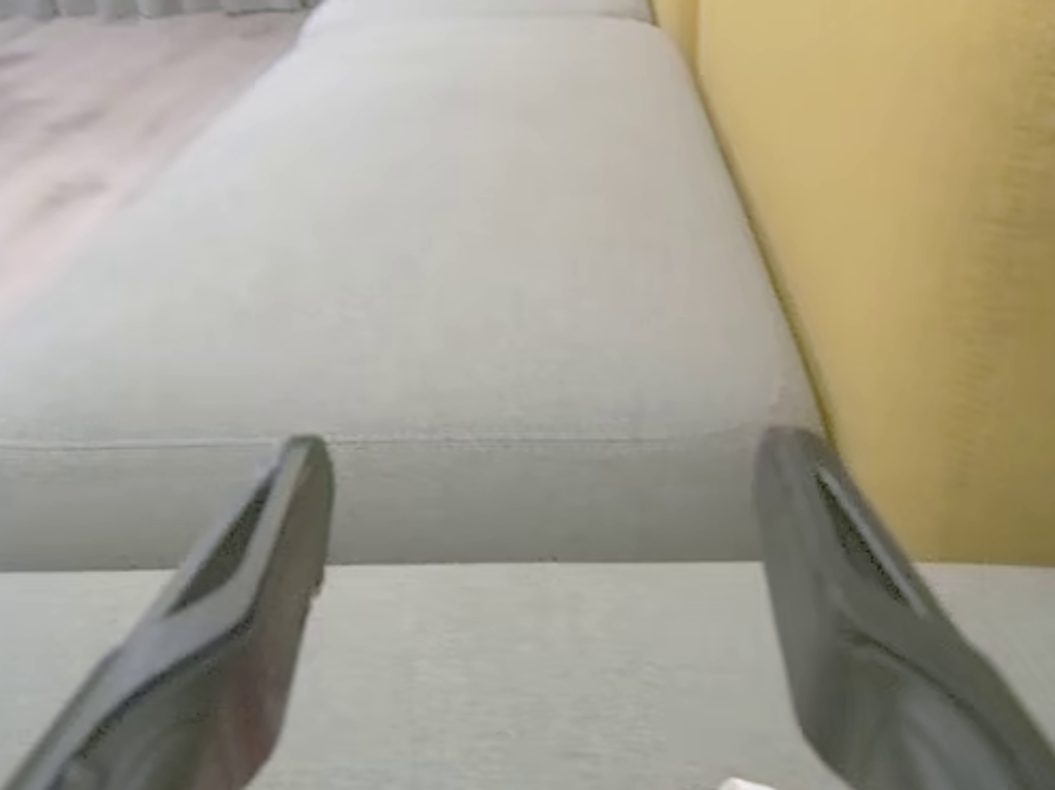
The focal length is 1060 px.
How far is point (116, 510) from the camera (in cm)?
61.0
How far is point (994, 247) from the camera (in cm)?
47.8
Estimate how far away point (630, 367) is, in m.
0.638
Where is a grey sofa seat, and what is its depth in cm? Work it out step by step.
Position in the image: (429, 272)
Edge pixels: (42, 297), (769, 286)
Apparent span = √((769 − 42)² + (297 − 286)²) = 727 px
True span ≈ 51.0 cm
Depth = focal length × true span / apparent span = 1060 × 51.0 / 727 = 74.4 cm
